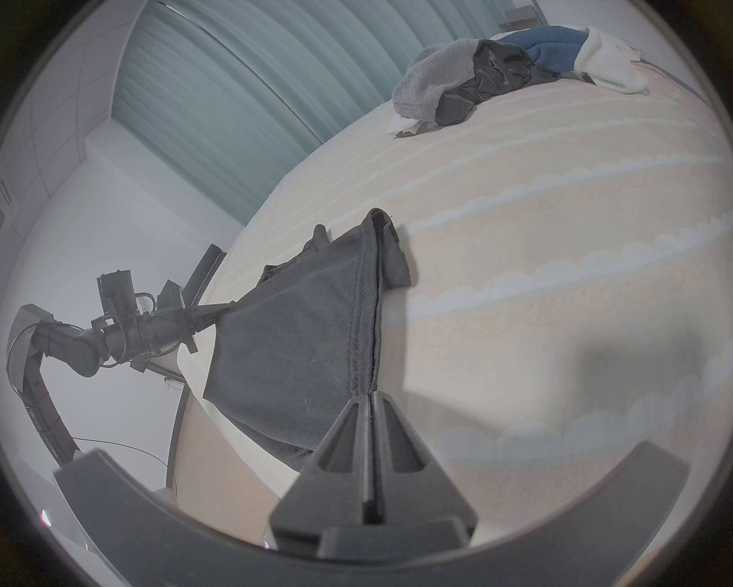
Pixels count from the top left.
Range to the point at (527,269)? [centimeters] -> That's 9.1 cm.
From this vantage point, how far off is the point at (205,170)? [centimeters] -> Its depth is about 158.4 cm.
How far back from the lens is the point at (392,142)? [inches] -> About 12.4 in from the camera.
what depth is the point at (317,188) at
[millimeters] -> The point at (317,188) sits about 439 mm away.
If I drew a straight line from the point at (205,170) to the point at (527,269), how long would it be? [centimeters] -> Somewhere around 274.6 cm.
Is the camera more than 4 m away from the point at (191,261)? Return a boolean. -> false
